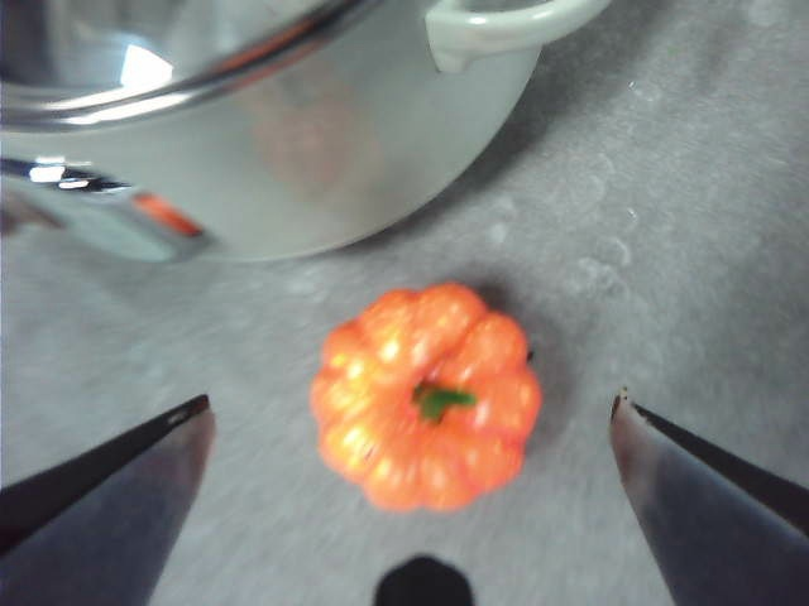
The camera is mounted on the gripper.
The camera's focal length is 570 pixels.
Ignoring horizontal offset, is the orange pumpkin down or up from the pot at (220, 129) in the frame?
down
Measured against the orange pumpkin, does the pot at (220, 129) sit left or right in the frame?
left
After a forward step of 8 cm, would the gripper's fingertips sit short of the pot at (220, 129)?
no
